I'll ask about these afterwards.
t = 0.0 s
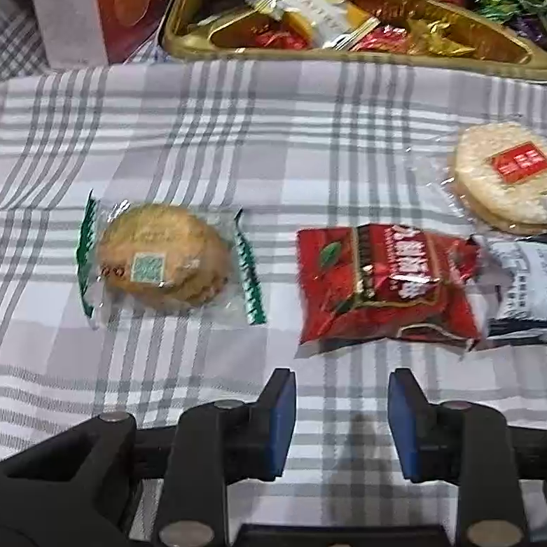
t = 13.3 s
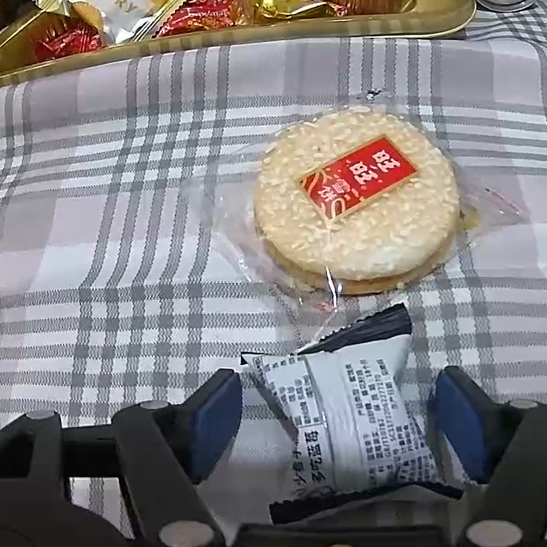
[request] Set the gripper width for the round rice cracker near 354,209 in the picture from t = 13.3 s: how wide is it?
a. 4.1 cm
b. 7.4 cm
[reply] b.
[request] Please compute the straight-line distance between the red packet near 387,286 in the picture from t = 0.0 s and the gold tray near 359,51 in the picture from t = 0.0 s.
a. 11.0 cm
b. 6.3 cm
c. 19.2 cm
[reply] c.
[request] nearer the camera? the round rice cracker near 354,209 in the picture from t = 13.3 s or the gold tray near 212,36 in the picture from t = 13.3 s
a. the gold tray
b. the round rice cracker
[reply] b.
